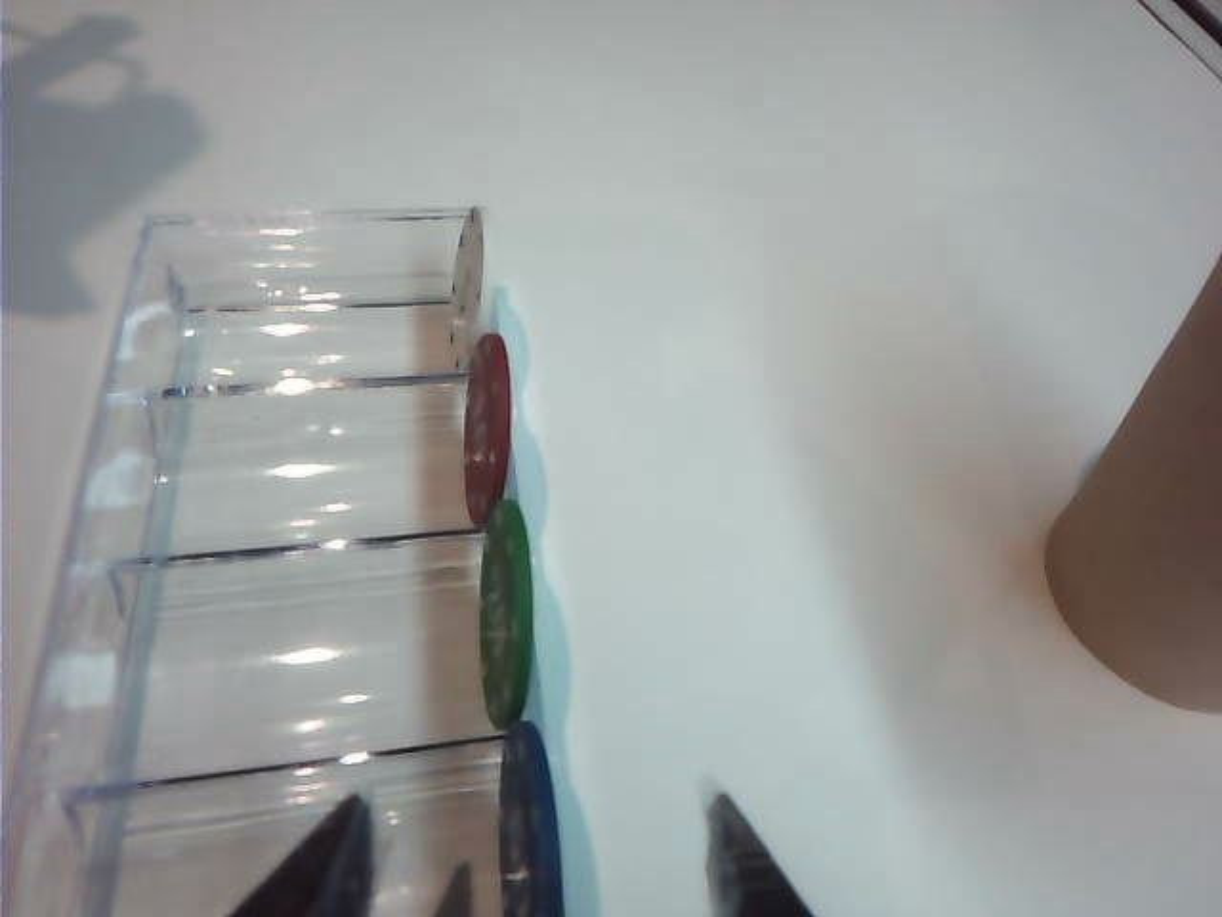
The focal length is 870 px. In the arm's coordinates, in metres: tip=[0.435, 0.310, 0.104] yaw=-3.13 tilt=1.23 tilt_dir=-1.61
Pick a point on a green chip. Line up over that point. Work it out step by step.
Green chip: pixel (506, 593)
Going straight down, the gripper lands at: (527, 849)
Gap right in the image ≈ -0.008 m
Gap up in the image ≈ 0.040 m
Image right, in the arm's axes = (cos(yaw), sin(yaw)) = (cos(-3.13), sin(-3.13)) = (-1.000, -0.012)
Image up, in the arm's axes = (-sin(yaw), cos(yaw)) = (0.012, -1.000)
Move = gap right · image right + gap up · image up = -0.008 · (-1.000, -0.012) + 0.040 · (0.012, -1.000) = (0.008, -0.040) m
Target = tip + move = (0.435, 0.310) + (0.008, -0.040) = (0.443, 0.270) m
Length of the move = √(0.008² + (-0.040)²) = 0.041 m
Lined up already (within 0.02 m)? 0.041 ≥ 0.02, so no
